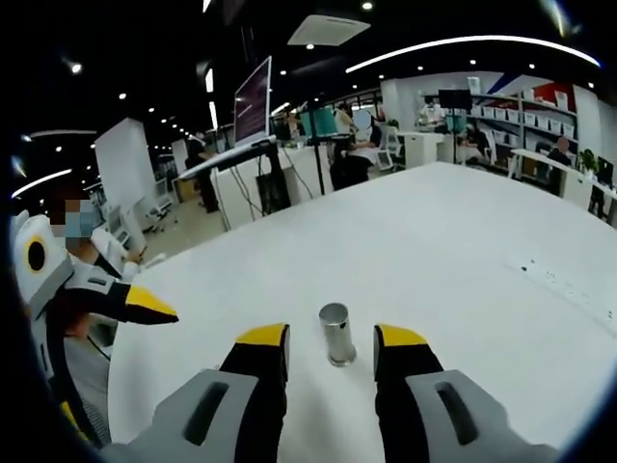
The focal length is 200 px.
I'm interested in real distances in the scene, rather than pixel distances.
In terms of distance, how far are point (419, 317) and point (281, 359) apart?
0.155 meters

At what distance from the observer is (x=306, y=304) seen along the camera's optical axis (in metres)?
0.222

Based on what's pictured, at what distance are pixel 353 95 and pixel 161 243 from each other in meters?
5.585

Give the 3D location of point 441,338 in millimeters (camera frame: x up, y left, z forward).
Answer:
(-95, -111, 149)

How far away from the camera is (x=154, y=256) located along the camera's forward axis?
2.002m

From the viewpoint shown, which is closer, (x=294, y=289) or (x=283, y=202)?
(x=294, y=289)

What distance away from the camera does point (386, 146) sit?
2270 mm

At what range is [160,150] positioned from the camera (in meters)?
3.413

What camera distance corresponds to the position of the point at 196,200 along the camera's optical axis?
395.1 centimetres

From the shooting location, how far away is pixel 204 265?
1.057 feet

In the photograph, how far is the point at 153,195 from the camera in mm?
2668

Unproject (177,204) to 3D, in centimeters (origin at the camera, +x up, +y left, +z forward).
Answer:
(75.5, 339.4, 393.2)

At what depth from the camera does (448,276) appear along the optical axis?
0.215m

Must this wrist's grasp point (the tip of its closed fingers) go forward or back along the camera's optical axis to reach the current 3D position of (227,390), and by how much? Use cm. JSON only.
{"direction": "back", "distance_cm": 7.4}

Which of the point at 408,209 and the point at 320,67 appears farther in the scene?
the point at 320,67

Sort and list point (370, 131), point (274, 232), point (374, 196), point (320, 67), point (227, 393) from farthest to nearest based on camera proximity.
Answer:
point (370, 131), point (320, 67), point (374, 196), point (274, 232), point (227, 393)

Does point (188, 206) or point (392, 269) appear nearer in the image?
point (392, 269)

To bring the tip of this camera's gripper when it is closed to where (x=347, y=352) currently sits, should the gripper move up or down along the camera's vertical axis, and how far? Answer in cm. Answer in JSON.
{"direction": "down", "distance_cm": 3.1}

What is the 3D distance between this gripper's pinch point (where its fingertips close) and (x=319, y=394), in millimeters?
65

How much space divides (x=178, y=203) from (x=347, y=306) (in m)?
5.119

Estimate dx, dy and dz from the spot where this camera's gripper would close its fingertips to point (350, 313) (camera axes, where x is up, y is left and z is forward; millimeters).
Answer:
(-19, -26, 74)

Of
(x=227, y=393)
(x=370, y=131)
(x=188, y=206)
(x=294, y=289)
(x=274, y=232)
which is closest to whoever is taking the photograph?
(x=227, y=393)

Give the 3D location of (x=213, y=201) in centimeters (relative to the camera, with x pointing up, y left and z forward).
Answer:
(57.7, 178.7, 302.7)

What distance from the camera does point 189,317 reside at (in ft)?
0.702

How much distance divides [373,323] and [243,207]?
2.058 m

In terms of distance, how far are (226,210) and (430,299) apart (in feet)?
6.951

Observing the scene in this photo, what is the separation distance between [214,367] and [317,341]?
0.110 meters
